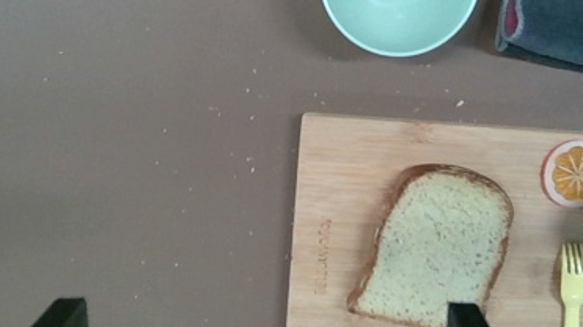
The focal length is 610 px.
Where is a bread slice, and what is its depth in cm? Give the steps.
Position in the image: (440, 242)
Opposite edges: (408, 324), (469, 171)
Apparent span = √((469 − 408)² + (324 − 171)²) = 165 px
Physical span ≈ 14.4 cm
Depth = focal length × physical span ÷ apparent span = 610 × 14.4 ÷ 165 = 53.2 cm
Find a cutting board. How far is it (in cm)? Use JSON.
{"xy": [352, 156], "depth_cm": 50.5}
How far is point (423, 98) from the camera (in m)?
0.51
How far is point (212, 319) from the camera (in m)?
0.54
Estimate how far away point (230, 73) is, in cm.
50.8
